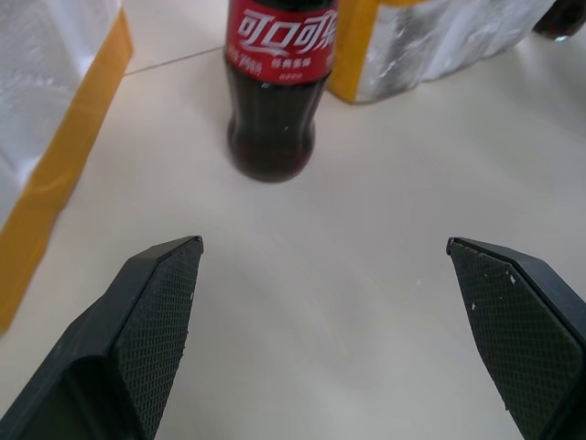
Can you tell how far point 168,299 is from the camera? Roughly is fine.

Around 8cm.

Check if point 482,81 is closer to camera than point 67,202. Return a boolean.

False

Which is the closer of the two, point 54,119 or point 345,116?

point 54,119

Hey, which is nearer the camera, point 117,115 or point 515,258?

The closer one is point 515,258.

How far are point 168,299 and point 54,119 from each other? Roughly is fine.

It's about 15cm.

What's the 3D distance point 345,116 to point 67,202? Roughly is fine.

They're about 18cm apart.

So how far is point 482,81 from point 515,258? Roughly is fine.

About 27cm.

